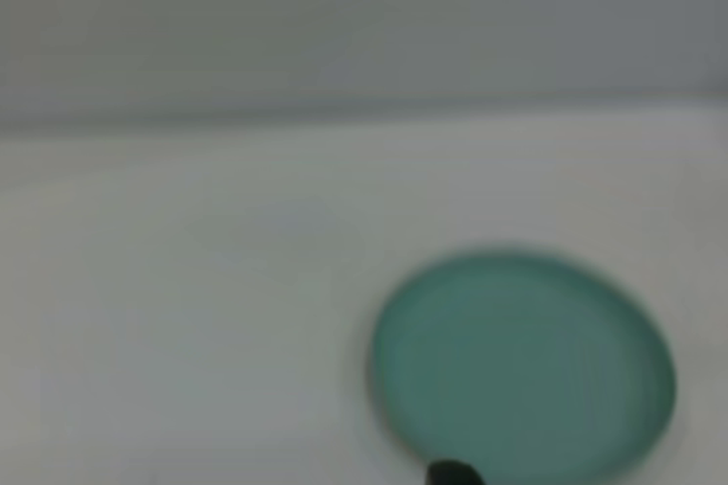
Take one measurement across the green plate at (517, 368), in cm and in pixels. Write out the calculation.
True size ≈ 19.2 cm
Edges: (382, 310), (658, 434)
Apparent size = √((658 - 382)² + (434 - 310)²) = 303 px
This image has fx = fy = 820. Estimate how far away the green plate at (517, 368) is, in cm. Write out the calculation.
Depth = focal length · true size / apparent size = 820 · 19.2 / 303 = 52.0 cm
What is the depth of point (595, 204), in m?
0.64
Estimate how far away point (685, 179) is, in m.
0.66
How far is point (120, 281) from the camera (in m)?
0.61
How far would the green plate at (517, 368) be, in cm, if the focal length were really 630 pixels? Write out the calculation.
Depth = focal length · true size / apparent size = 630 · 19.2 / 303 = 39.9 cm
